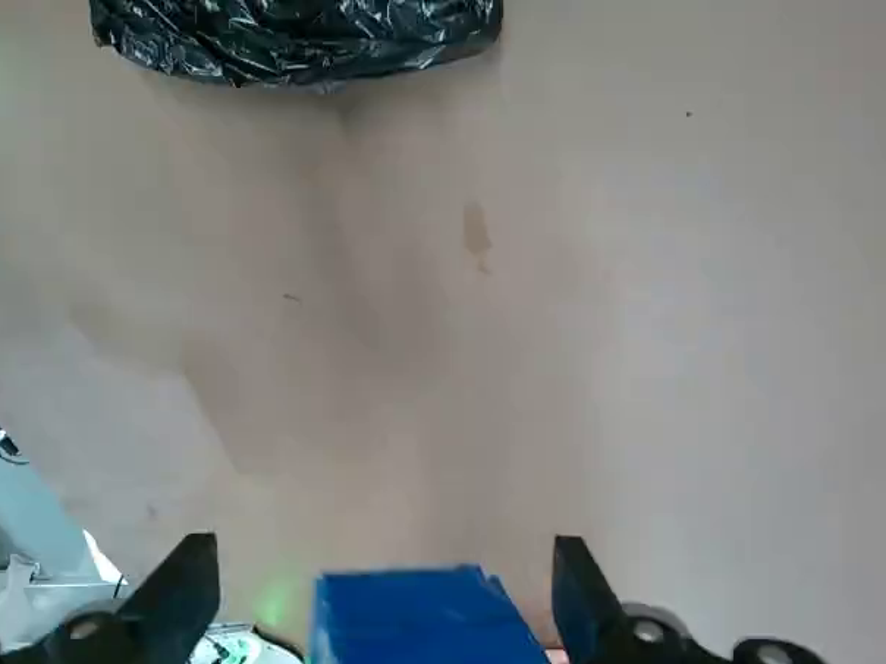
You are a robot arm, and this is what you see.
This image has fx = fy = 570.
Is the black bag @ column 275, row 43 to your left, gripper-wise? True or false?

true

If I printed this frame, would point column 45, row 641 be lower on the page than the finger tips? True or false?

true

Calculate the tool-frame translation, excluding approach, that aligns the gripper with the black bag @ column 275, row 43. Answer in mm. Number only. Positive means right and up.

[-111, 262]

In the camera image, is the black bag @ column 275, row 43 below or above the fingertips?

above

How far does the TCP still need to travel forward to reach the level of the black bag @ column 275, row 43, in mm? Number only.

324

